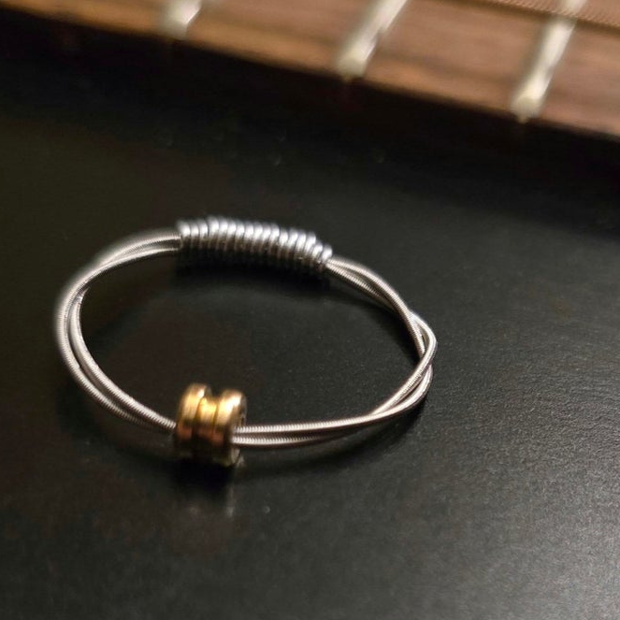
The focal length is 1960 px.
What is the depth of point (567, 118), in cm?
13.6
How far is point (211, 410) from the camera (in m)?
0.11
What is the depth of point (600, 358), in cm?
12.5
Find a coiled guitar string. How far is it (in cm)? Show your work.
Position in the image: (260, 254)
Endpoints: (61, 296), (437, 347)
Span in the image = sqrt((437 - 61)^2 + (347 - 296)^2) = 379 px
Actual span: about 2.4 cm
Distance = focal length * actual span / span in the image = 1960 * 2.4 / 379 = 12.4 cm
